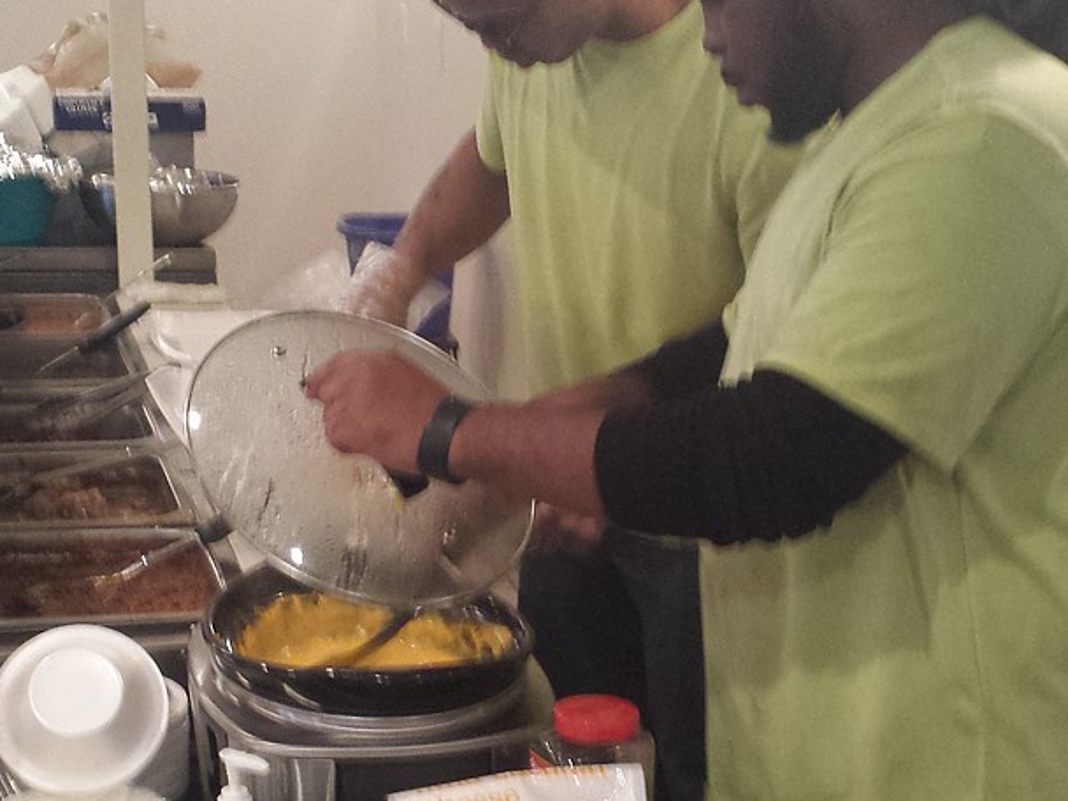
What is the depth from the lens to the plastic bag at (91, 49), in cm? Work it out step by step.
Edges: (33, 69), (199, 67)
Actual span parallel to the image plane ≈ 22.3 cm
Span in the image = √((199 - 33)² + (69 - 67)²) = 166 px
Focal length ≈ 1730 px
Distance from the camera = focal length · actual span / span in the image = 1730 · 22.3 / 166 = 232.4 cm
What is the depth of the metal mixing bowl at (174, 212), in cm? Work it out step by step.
Edges: (90, 203), (239, 191)
Actual span parallel to the image plane ≈ 19.2 cm
Span in the image = √((239 - 90)² + (203 - 191)²) = 149 px
Distance from the camera = focal length · actual span / span in the image = 1730 · 19.2 / 149 = 222.9 cm
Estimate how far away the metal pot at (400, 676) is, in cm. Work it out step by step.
Edges: (201, 627), (523, 671)
Actual span parallel to the image plane ≈ 21.6 cm
Span in the image = √((523 - 201)² + (671 - 627)²) = 325 px
Distance from the camera = focal length · actual span / span in the image = 1730 · 21.6 / 325 = 115.0 cm
